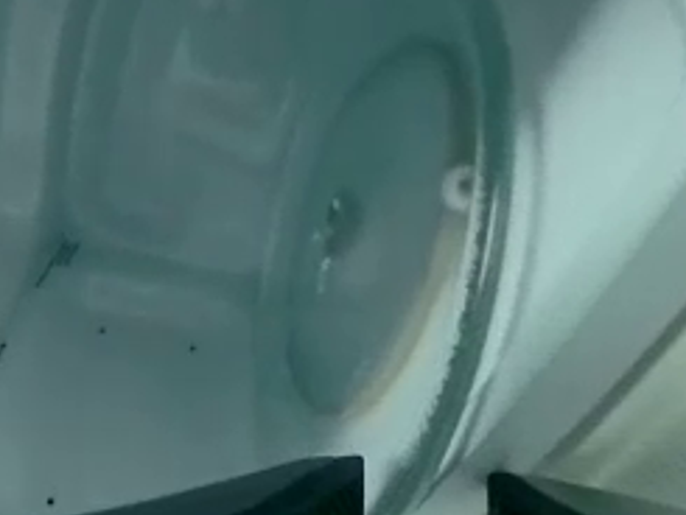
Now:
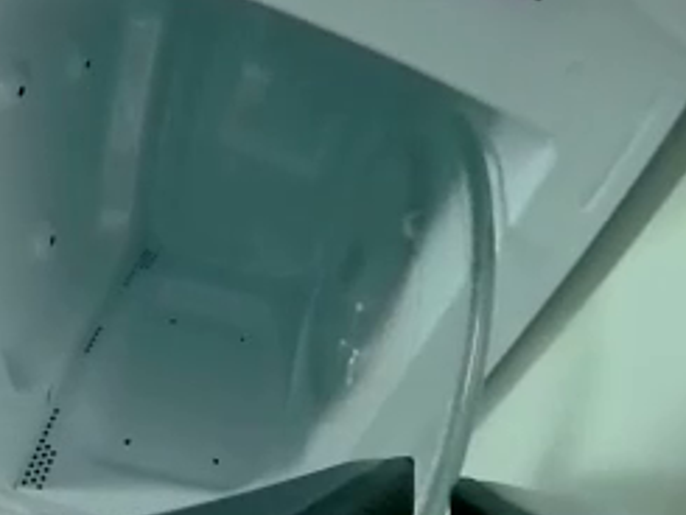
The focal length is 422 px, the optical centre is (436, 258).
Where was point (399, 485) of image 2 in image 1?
on the gripper
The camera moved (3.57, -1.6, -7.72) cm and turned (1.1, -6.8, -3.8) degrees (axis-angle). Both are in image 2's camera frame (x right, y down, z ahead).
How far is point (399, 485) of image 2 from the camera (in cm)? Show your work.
Match in image 1: it moves with the camera, so can't triangulate
Depth by eye ≈ 9.4 cm
